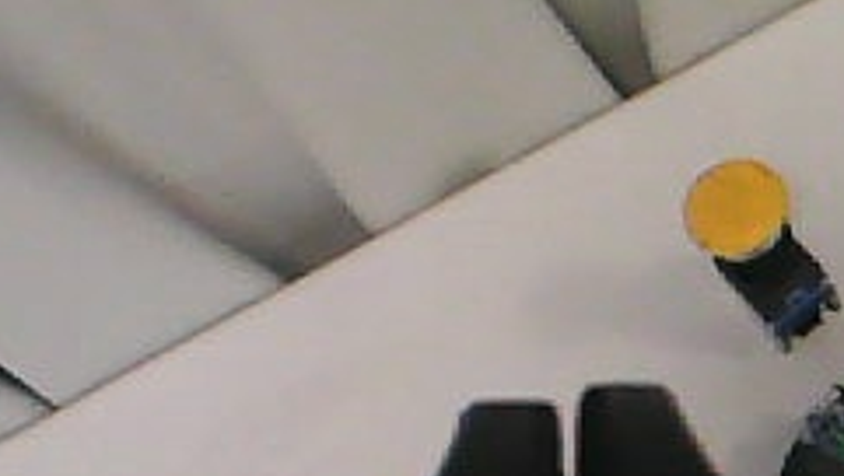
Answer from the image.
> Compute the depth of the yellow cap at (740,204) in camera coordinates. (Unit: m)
Looks like 0.607 m.
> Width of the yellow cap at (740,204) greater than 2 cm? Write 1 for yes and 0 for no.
1
